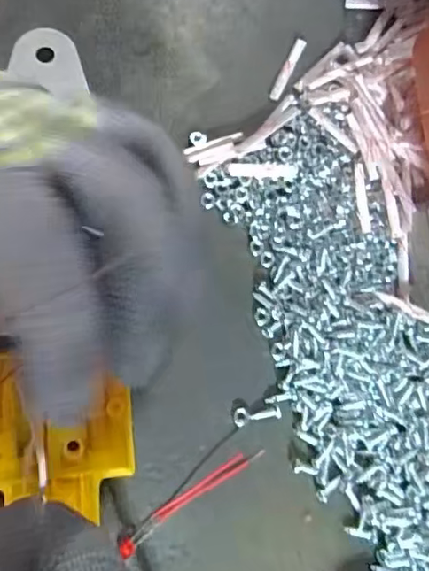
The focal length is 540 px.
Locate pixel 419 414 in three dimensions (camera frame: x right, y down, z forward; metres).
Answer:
(0.087, 0.053, 0.254)

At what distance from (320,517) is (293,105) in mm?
181

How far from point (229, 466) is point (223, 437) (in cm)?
1.2

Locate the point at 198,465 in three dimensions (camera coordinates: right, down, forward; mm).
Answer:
(-8, 73, 244)

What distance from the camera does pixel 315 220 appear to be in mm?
245

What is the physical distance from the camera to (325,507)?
0.255m

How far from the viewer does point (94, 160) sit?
0.127 metres

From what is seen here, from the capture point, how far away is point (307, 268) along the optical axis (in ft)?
0.810

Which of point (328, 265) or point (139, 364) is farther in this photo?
point (328, 265)

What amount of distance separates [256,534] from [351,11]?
24.3cm

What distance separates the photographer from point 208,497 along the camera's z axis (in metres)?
0.244

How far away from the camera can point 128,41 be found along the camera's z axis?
0.767 feet

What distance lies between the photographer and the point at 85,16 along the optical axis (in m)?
0.232

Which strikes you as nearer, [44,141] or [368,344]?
[44,141]

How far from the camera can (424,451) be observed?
0.255 meters

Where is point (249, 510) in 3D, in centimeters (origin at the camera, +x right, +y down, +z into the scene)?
(1.3, 9.2, 24.9)

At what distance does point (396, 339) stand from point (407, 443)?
1.77 inches

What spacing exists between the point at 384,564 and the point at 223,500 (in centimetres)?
7.3

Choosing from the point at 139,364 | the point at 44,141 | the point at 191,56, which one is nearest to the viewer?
the point at 44,141

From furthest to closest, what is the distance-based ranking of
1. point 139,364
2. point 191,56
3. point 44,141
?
1. point 191,56
2. point 139,364
3. point 44,141

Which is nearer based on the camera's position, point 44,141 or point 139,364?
point 44,141

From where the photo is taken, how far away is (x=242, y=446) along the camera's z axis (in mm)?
247

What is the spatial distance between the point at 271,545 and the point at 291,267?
0.381 ft
